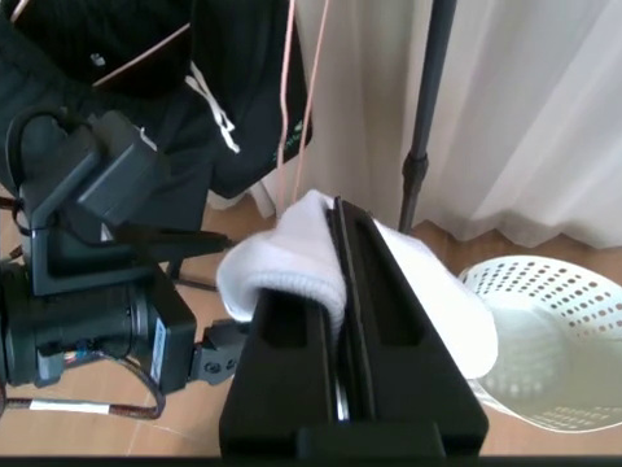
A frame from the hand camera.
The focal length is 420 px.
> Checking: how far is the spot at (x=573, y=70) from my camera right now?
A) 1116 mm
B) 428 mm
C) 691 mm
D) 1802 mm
C
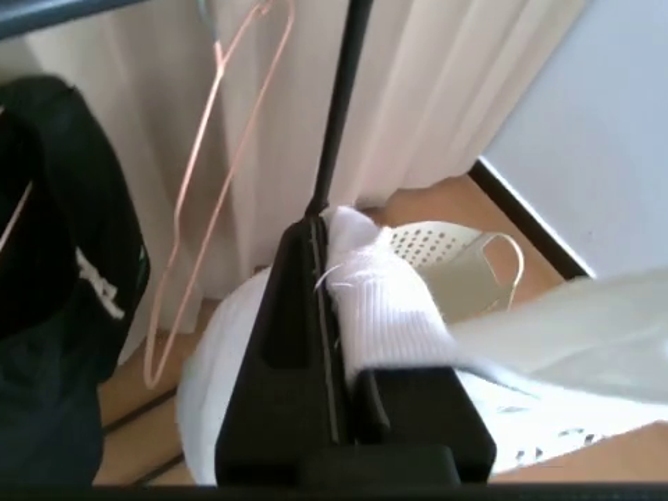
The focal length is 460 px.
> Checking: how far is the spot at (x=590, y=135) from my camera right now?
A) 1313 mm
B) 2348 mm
A
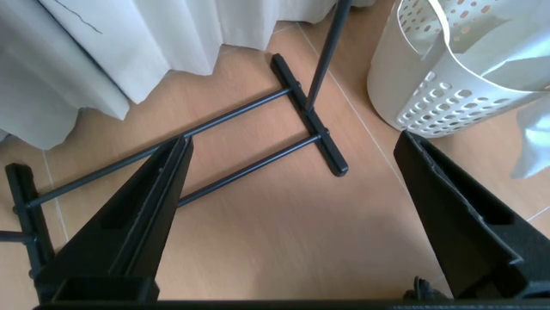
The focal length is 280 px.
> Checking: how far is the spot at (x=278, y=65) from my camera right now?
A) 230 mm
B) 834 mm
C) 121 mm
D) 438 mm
B
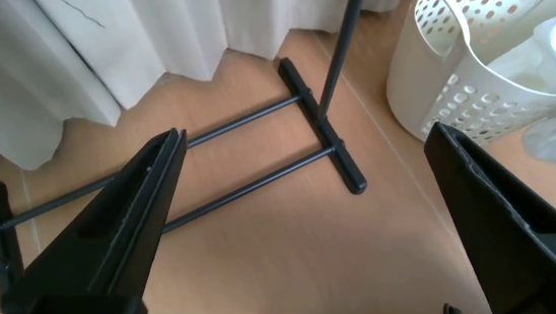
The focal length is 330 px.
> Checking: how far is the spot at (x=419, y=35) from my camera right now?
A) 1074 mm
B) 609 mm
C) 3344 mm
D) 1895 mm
B
